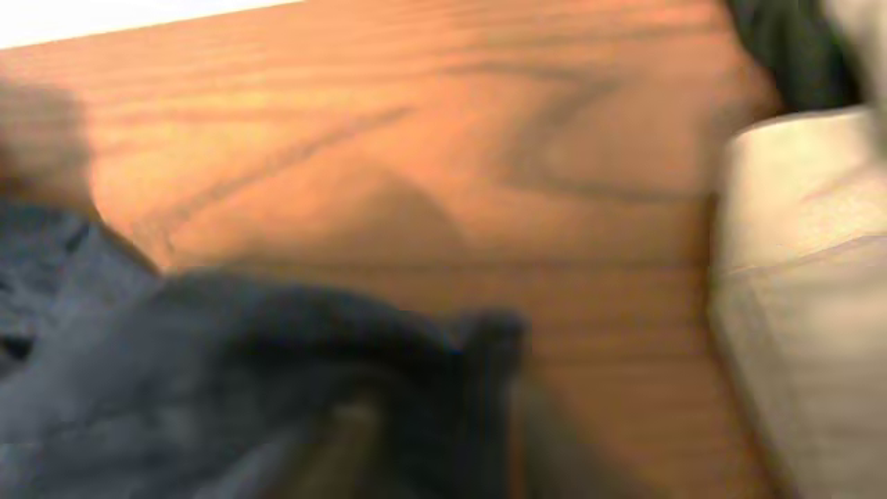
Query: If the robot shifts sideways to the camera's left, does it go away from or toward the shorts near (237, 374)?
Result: toward
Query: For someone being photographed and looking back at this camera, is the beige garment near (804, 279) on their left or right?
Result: left
